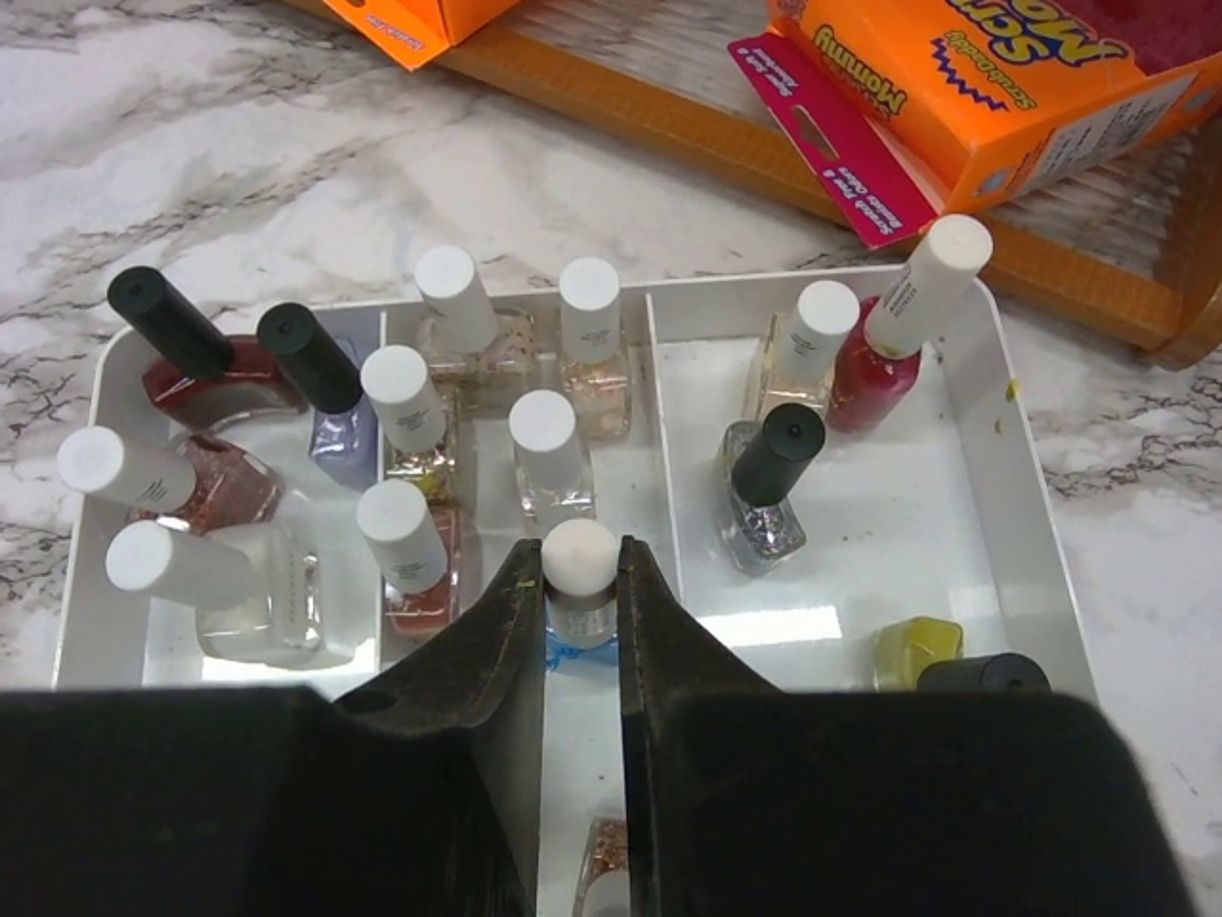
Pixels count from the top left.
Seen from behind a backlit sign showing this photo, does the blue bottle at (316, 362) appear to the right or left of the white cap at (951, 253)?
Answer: Right
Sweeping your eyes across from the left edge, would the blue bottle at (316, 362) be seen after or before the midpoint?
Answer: Before
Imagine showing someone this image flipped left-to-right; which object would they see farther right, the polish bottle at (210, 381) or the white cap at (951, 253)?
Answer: The polish bottle
